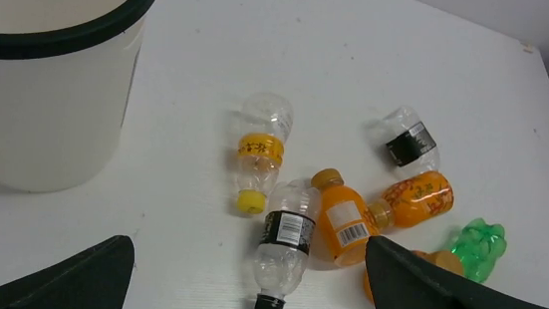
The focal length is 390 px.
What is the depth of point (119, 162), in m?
0.437
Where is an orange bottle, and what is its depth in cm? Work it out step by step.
Pixel: (421, 197)
Edges: (402, 180), (420, 222)
Span in pixels = √((420 - 402)² + (222 - 180)²) = 46 px
Physical span ≈ 5.9 cm
Depth = focal length × physical span / span in pixels = 390 × 5.9 / 46 = 50.0 cm
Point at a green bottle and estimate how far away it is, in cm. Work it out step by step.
Pixel: (478, 245)
Edges: (458, 235), (497, 260)
Span in pixels = √((497 - 458)² + (260 - 235)²) = 46 px
Physical span ≈ 6.0 cm
Depth = focal length × physical span / span in pixels = 390 × 6.0 / 46 = 50.9 cm
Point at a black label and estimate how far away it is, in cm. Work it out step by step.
Pixel: (414, 143)
Edges: (393, 156), (429, 133)
Span in pixels = √((429 - 393)² + (156 - 133)²) = 43 px
Physical span ≈ 5.8 cm
Depth = focal length × physical span / span in pixels = 390 × 5.8 / 43 = 52.6 cm
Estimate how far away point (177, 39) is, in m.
0.524
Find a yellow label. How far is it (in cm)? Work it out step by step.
Pixel: (253, 145)
Edges: (239, 142), (283, 151)
Span in pixels = √((283 - 239)² + (151 - 142)²) = 45 px
Physical span ≈ 5.3 cm
Depth = focal length × physical span / span in pixels = 390 × 5.3 / 45 = 45.9 cm
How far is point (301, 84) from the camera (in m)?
0.575
